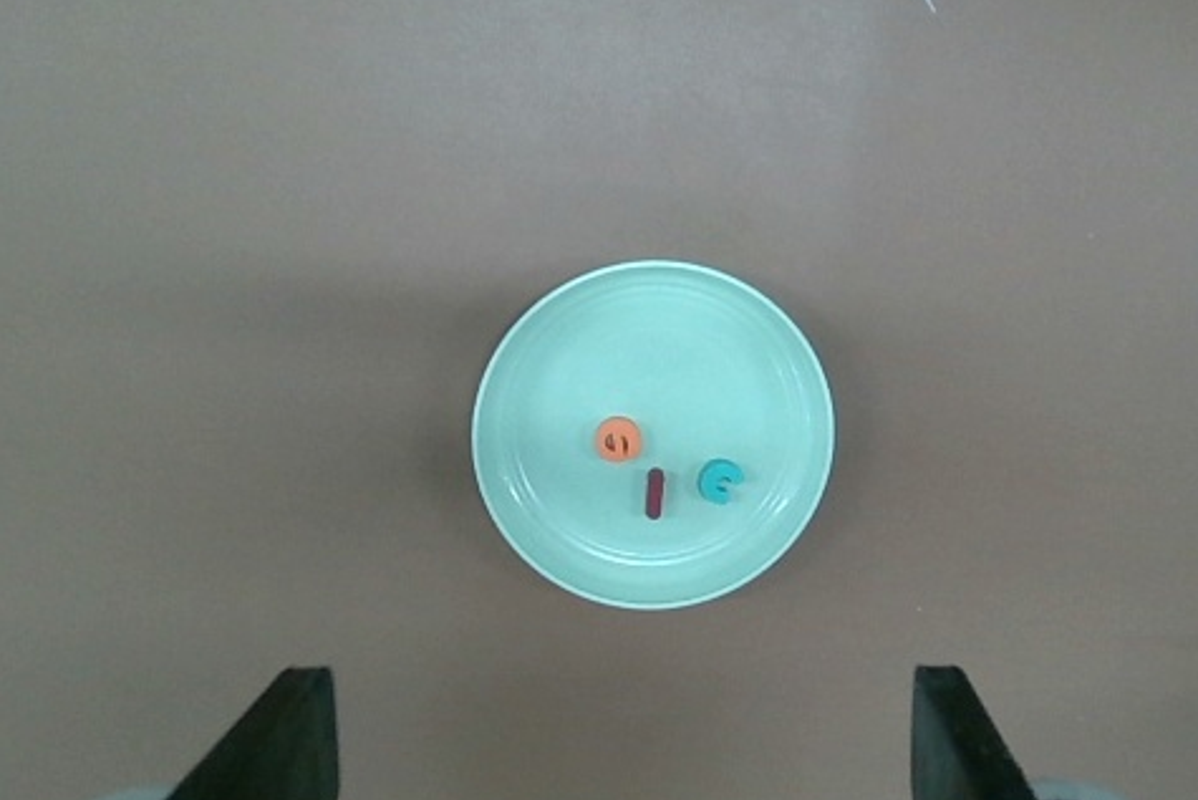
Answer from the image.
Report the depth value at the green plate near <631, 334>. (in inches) About 21.4 in
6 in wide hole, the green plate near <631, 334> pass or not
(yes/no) No
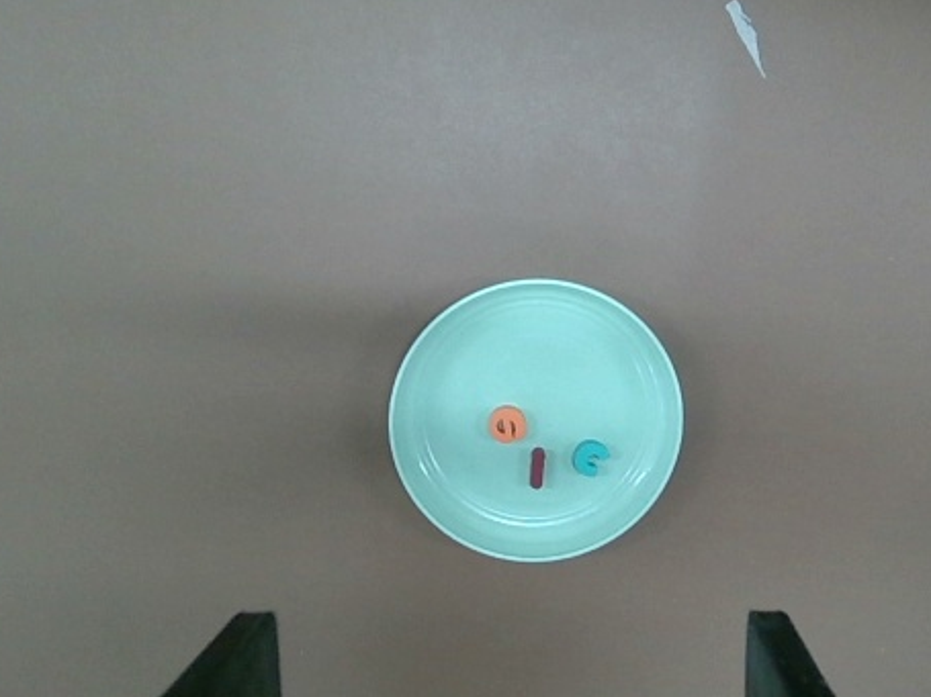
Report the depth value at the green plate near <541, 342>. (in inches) About 21.5 in
